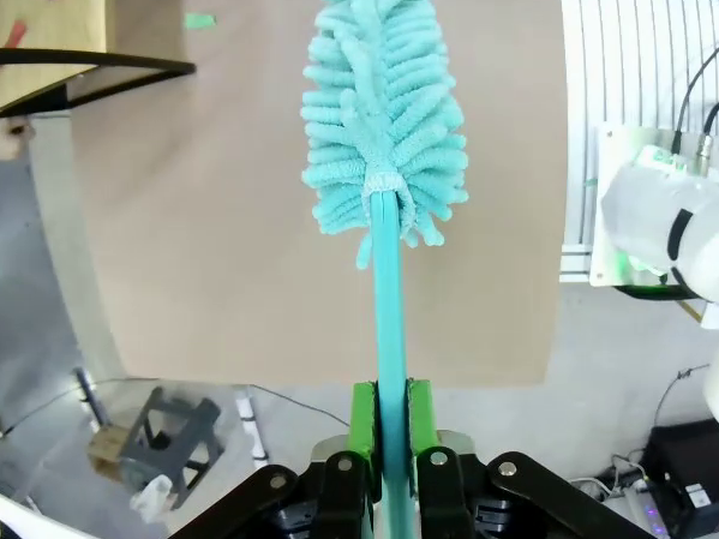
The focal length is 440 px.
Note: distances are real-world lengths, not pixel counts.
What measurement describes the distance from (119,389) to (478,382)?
6.004ft

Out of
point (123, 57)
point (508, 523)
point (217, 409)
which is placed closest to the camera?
point (508, 523)

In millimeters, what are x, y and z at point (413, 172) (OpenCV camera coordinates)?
(19, -35, 155)

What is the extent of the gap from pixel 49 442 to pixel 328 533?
292.4cm

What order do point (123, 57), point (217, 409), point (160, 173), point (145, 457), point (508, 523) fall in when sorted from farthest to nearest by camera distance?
point (217, 409)
point (145, 457)
point (160, 173)
point (123, 57)
point (508, 523)

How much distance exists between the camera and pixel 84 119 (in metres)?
0.46

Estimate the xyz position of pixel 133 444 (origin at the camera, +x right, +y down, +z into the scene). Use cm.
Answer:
(-90.5, 69.2, 148.5)

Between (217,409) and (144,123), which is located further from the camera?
(217,409)

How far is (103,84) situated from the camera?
0.44 metres

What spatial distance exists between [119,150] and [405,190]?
463mm

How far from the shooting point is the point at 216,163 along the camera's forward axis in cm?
46.0

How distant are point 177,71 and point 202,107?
0.169ft

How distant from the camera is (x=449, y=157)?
15.4 centimetres

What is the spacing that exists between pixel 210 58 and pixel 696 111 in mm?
659

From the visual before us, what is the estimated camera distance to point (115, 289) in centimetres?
53.7

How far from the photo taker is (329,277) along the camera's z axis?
1.613 ft

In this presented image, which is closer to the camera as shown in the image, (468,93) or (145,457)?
(468,93)

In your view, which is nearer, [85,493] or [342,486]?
[342,486]

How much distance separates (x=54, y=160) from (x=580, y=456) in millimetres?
2470

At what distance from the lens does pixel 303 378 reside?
544 millimetres

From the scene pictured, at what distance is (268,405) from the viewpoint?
1.69 meters

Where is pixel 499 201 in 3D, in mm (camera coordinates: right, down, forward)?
(147, -72, 438)

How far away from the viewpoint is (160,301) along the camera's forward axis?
533 mm
